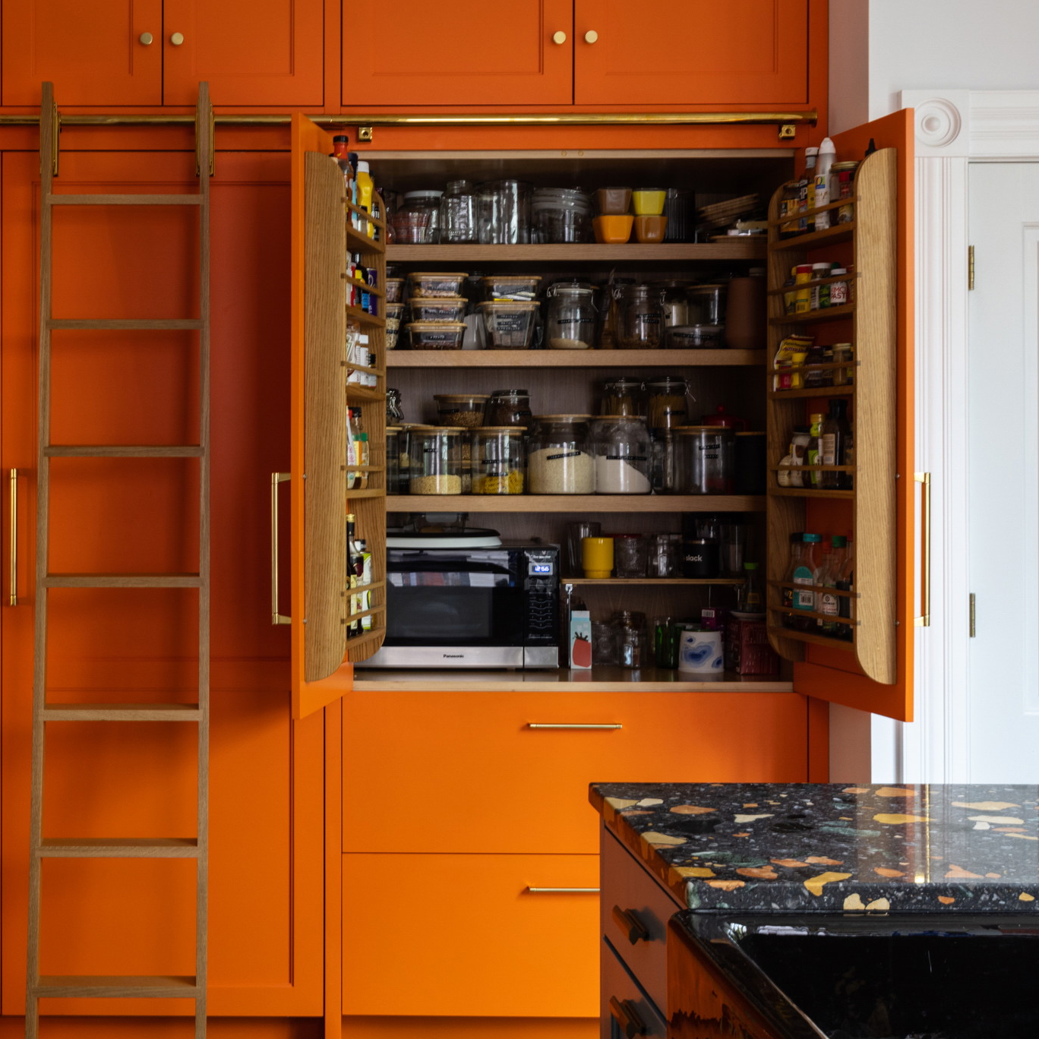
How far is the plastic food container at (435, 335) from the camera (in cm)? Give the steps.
Edge pixels: (404, 328), (466, 328)
True size: about 15.7 cm
Size in pixels = 466 - 404 = 62 px
Focal length: about 1120 px
Depth = focal length * true size / size in pixels = 1120 * 15.7 / 62 = 283.6 cm
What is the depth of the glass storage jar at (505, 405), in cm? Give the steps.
Edge pixels: (484, 412), (532, 412)
True size: about 12.4 cm
Size in pixels = 532 - 484 = 48 px
Depth = focal length * true size / size in pixels = 1120 * 12.4 / 48 = 289.3 cm
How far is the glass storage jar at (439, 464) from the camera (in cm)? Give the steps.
Edge pixels: (436, 426), (436, 494)
True size: about 17.4 cm
Size in pixels = 494 - 426 = 68 px
Depth = focal length * true size / size in pixels = 1120 * 17.4 / 68 = 286.6 cm
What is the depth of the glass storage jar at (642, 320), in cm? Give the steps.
Edge pixels: (640, 284), (640, 348)
True size: about 16.7 cm
Size in pixels = 348 - 284 = 64 px
Depth = focal length * true size / size in pixels = 1120 * 16.7 / 64 = 292.2 cm
